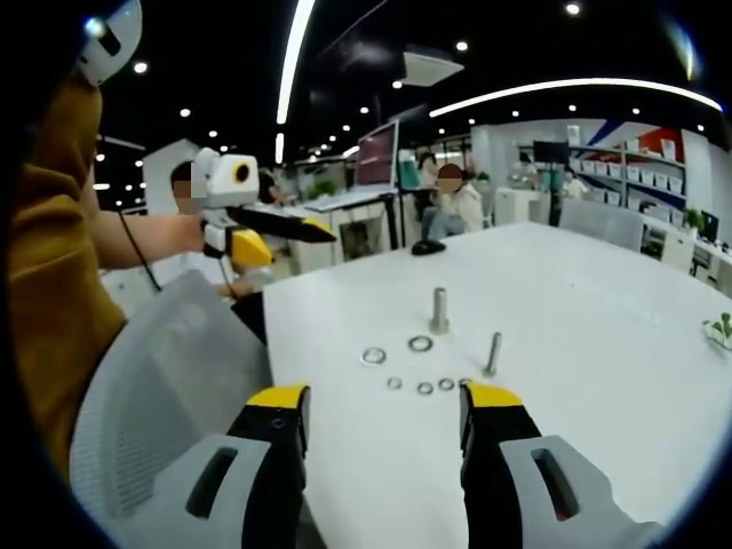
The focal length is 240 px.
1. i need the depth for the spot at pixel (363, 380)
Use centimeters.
28.1 cm.
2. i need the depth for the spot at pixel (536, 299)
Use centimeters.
39.5 cm.
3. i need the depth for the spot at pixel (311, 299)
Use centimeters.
50.1 cm.
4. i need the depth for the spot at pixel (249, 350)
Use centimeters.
34.6 cm.
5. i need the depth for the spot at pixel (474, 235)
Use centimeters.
86.0 cm.
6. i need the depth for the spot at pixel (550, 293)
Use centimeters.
40.5 cm.
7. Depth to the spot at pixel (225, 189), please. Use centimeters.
20.8 cm.
